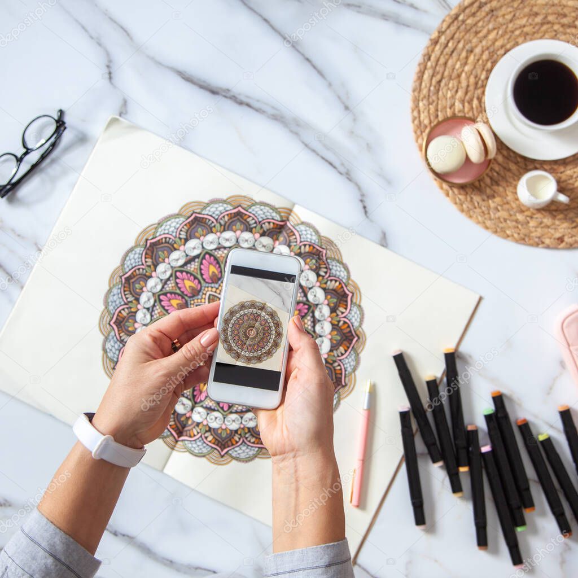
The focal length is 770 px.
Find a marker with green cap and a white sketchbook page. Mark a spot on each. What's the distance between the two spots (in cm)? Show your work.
Marker with green cap: pixel (505, 470), depth ≈ 80.6 cm
White sketchbook page: pixel (410, 333), depth ≈ 82.3 cm
Difference in the image plane ≈ 17.3 cm
Depth difference = 82.3 - 80.6 = 1.7 cm
Distance = sqrt(difference in the image plane^2 + depth difference^2) = sqrt(17.3^2 + 1.7^2) = 17.4 cm
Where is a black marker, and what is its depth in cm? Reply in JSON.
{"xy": [412, 467], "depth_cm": 80.6}
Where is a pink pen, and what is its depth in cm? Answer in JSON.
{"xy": [361, 448], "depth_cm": 80.9}
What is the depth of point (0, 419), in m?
0.83
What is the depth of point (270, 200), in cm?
83.5
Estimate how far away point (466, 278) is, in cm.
82.8
